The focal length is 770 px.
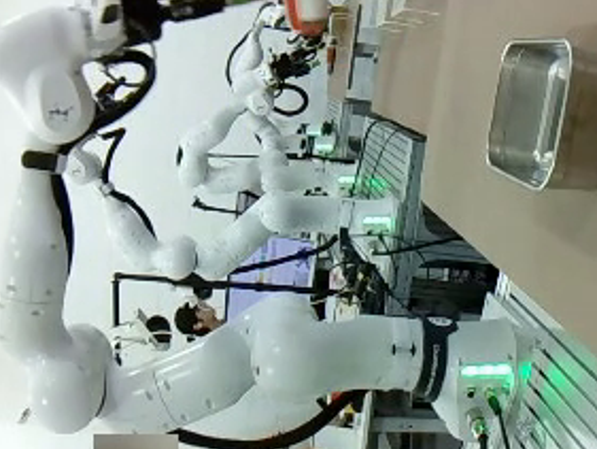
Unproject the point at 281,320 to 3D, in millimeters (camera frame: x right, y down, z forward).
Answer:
(-25, 130, 1055)

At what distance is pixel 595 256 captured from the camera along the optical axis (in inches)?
23.90

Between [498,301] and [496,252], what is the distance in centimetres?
39.0

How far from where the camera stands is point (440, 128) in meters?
1.170

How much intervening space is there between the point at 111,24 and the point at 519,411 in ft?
2.544

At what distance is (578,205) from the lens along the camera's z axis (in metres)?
0.651

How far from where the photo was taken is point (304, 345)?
1039mm

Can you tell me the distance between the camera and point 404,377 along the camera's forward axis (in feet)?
3.588

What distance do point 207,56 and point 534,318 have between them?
3587 millimetres

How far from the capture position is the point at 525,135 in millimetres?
740

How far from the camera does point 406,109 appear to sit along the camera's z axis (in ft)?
7.744

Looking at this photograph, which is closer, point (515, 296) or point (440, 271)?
point (515, 296)

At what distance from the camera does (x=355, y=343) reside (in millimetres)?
1071

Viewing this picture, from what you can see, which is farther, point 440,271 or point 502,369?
point 440,271

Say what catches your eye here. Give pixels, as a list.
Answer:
- pan (557, 115)

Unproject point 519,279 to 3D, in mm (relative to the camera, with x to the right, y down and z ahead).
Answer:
(229, 56, 776)

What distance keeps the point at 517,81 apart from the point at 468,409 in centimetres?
54.6
